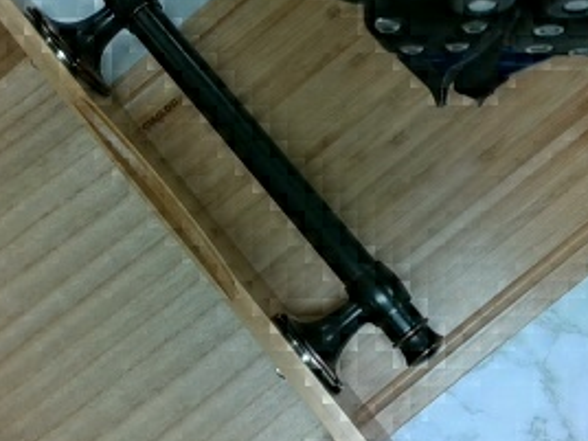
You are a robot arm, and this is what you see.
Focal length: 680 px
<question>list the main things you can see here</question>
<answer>black bar handle, wooden boards, marble-look surface, dark gripper part</answer>
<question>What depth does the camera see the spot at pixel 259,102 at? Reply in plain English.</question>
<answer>In camera coordinates, the spot at pixel 259,102 has a depth of 45.0 centimeters.</answer>
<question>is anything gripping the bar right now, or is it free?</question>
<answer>free, nothing gripping it</answer>
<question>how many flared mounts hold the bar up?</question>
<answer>two</answer>
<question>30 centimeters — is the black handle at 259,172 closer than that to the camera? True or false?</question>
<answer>false</answer>
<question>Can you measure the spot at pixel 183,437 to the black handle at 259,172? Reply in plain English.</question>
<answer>The estimated distance from the black handle at 259,172 to the spot at pixel 183,437 is 17.7 centimeters.</answer>
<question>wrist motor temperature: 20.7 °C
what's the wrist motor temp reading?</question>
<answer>The wrist motor is reading 20.7 °C.</answer>
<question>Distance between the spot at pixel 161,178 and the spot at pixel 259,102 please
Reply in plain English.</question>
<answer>A string stretched from the spot at pixel 161,178 to the spot at pixel 259,102 would measure 10.6 centimeters.</answer>
